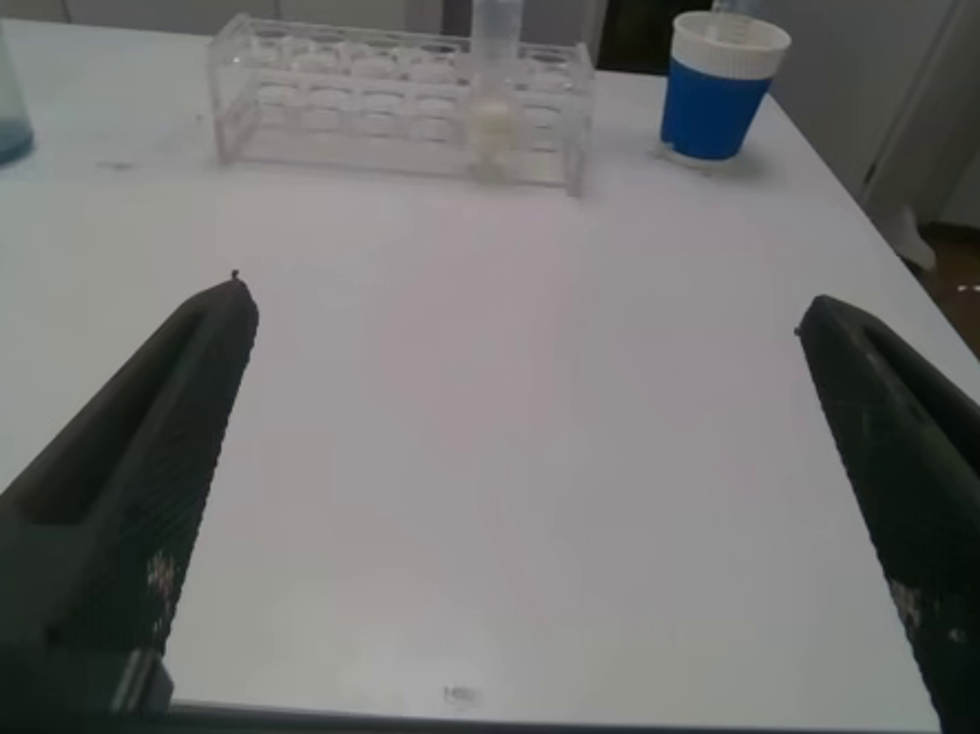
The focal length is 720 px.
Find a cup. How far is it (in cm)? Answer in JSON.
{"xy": [731, 47], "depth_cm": 45.4}
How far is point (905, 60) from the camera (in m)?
1.418
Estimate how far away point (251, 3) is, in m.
1.315
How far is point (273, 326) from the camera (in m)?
0.349
